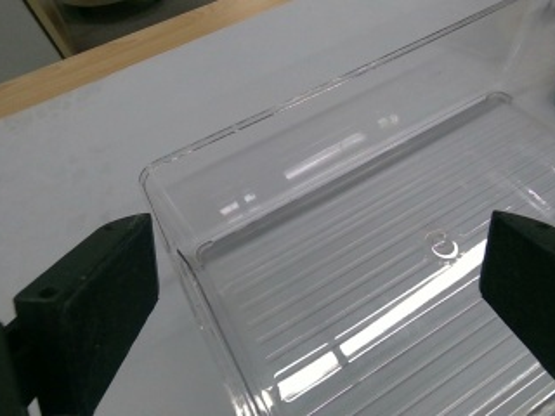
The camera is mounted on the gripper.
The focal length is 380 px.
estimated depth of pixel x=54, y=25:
1199 mm
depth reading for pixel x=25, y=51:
1158 mm
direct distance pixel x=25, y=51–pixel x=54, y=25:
128 mm
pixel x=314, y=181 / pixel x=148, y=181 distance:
118 mm
